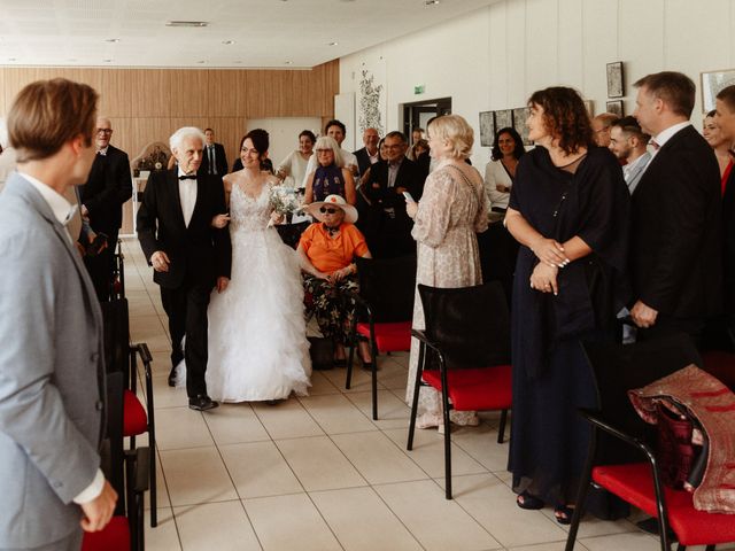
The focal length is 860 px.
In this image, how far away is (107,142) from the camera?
7.82 metres

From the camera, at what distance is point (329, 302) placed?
21.2 feet

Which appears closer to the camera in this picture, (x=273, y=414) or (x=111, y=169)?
(x=273, y=414)

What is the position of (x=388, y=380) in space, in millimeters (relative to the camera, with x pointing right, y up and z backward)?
(152, -753, -6152)

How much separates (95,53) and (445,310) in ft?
41.7

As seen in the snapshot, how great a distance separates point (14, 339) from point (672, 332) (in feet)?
9.43

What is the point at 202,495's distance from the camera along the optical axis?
4074 millimetres

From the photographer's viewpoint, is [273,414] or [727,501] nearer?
[727,501]

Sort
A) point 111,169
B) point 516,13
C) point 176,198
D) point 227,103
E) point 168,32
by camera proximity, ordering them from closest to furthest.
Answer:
point 176,198 → point 111,169 → point 516,13 → point 168,32 → point 227,103

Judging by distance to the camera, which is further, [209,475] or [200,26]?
[200,26]

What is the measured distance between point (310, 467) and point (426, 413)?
36.1 inches

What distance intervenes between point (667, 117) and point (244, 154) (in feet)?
8.78

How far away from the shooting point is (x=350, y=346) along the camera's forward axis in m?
5.96

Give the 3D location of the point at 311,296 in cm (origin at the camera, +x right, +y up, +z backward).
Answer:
(-42, -16, -655)

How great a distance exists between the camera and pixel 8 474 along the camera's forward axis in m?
1.69

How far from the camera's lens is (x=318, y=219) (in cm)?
654

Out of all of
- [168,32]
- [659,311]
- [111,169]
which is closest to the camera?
[659,311]

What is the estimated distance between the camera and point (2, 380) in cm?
165

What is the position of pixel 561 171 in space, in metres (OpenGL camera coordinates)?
(0.80, 0.43, -3.56)

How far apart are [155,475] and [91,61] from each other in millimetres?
14323

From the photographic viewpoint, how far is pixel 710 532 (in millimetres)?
2510

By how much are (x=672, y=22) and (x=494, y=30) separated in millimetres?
3662

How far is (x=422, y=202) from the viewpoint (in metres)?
4.91
